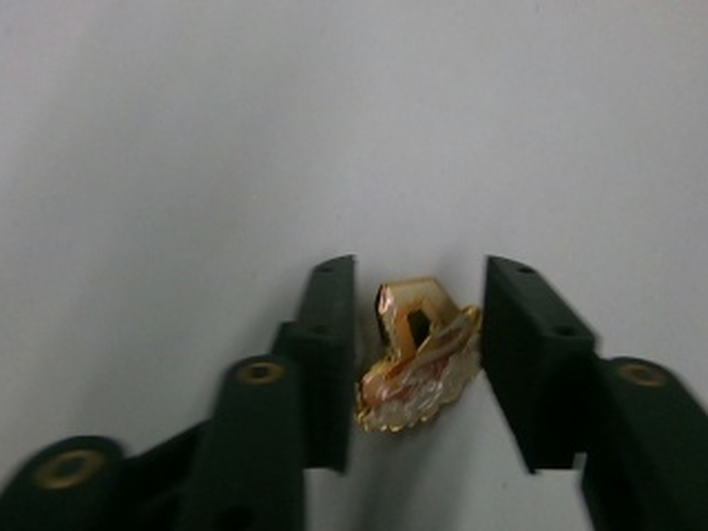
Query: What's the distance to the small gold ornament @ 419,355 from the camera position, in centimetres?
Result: 11.1 cm
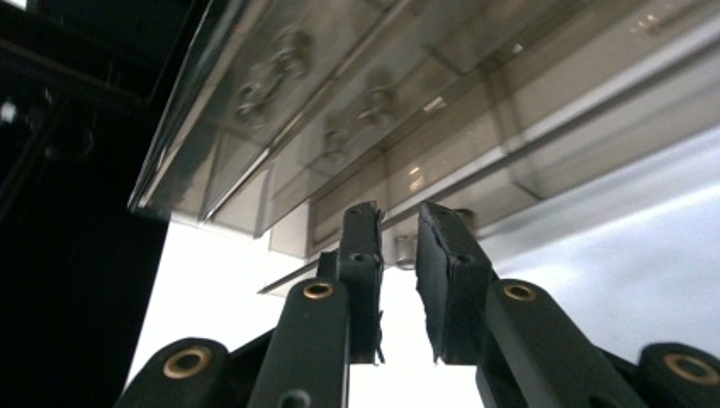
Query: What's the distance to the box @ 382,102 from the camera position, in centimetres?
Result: 12.1 cm
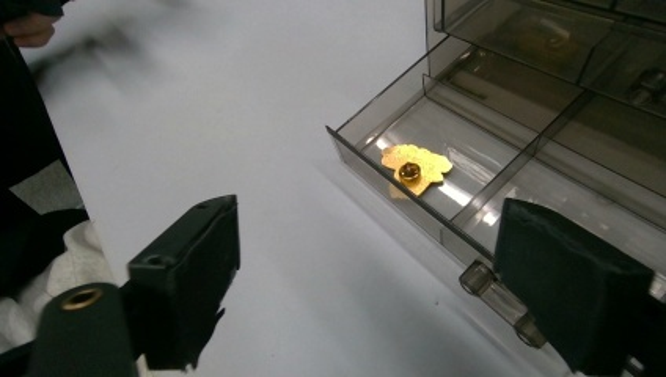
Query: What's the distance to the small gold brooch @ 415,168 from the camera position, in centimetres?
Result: 18.0 cm
